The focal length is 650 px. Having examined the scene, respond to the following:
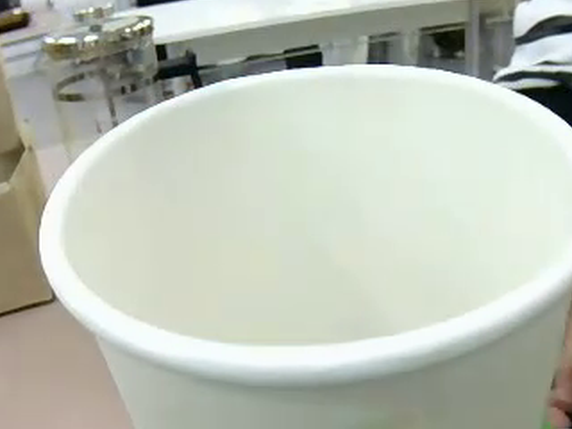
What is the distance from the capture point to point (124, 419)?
1.081 feet

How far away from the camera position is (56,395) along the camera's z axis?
0.350 meters

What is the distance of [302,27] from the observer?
1.499m

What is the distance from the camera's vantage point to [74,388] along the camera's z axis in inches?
14.02

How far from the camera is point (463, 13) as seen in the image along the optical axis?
1.668m
